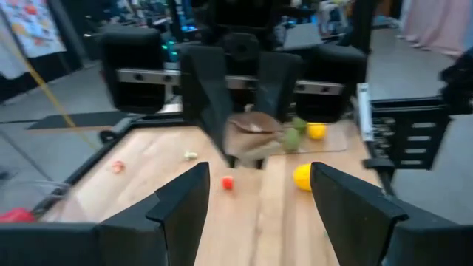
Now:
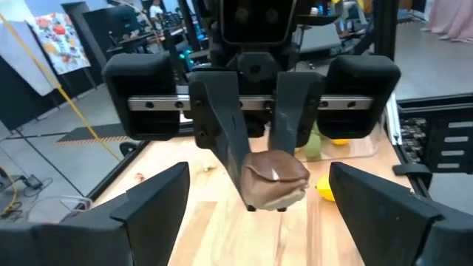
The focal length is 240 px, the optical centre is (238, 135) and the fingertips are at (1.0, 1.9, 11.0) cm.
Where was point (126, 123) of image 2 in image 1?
[115, 95]
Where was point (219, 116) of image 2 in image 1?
[206, 88]
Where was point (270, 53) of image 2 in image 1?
[255, 35]
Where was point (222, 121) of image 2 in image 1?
[209, 92]
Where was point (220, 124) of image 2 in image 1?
[207, 95]
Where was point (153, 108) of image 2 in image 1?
[142, 81]
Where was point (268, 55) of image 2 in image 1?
[253, 36]
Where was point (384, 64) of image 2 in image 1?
[354, 53]
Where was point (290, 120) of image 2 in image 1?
[270, 94]
